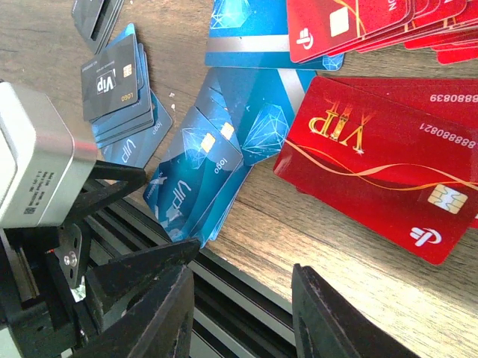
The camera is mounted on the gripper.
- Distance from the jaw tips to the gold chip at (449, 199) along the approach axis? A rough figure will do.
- ~1 in
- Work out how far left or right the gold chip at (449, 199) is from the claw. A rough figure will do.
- 3 in to the right
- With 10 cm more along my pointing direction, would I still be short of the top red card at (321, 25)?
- No
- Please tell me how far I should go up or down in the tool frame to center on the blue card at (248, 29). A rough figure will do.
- 3 in up
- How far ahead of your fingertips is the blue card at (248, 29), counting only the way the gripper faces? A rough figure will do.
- ~4 in
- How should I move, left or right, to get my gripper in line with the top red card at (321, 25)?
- Right
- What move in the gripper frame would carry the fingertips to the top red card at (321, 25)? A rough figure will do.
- 1 in to the right; 3 in up; 3 in forward
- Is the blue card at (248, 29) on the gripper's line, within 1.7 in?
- No
